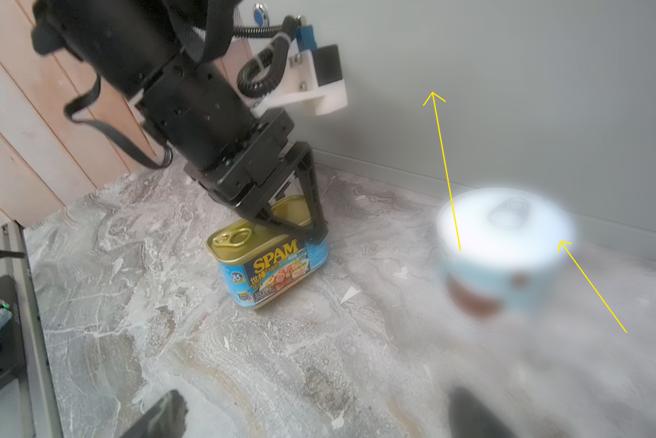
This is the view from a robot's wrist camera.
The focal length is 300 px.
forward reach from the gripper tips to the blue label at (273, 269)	143 millimetres
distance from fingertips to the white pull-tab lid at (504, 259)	141 millimetres
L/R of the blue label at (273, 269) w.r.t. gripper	left
